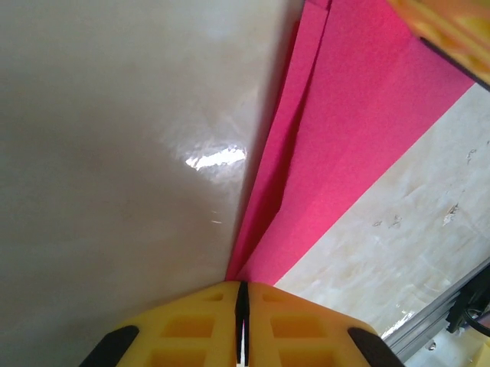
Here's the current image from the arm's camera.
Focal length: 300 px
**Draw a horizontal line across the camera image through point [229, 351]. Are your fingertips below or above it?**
above

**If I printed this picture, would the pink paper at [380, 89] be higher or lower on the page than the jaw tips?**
higher

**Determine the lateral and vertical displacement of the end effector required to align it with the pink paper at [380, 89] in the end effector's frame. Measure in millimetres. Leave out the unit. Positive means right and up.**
[+39, +59]

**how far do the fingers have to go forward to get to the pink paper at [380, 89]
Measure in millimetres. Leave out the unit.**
20

